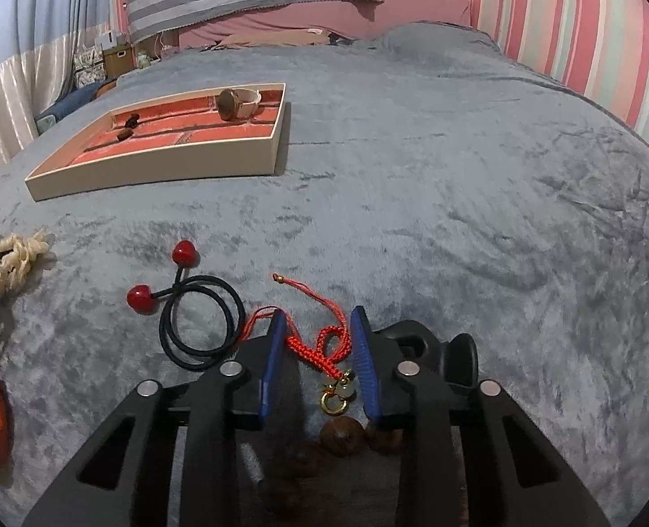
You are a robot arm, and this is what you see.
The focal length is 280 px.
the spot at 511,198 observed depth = 21.0 centimetres
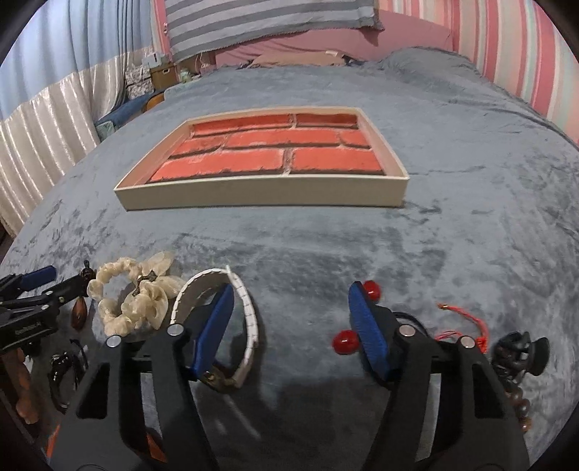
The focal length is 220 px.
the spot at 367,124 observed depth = 30.3 centimetres
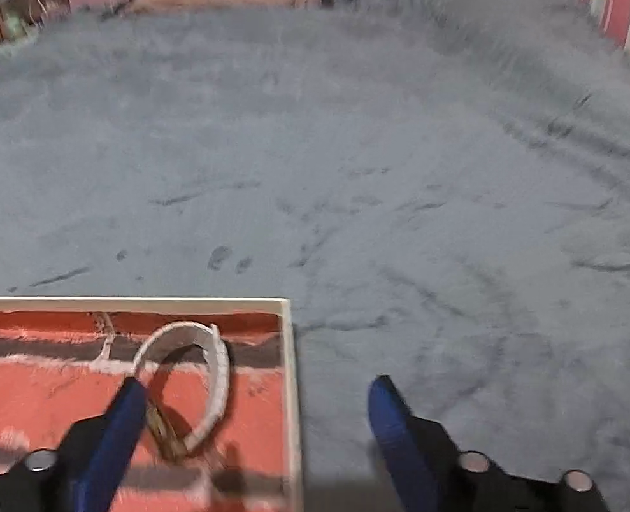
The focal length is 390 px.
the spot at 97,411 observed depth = 19.4 centimetres
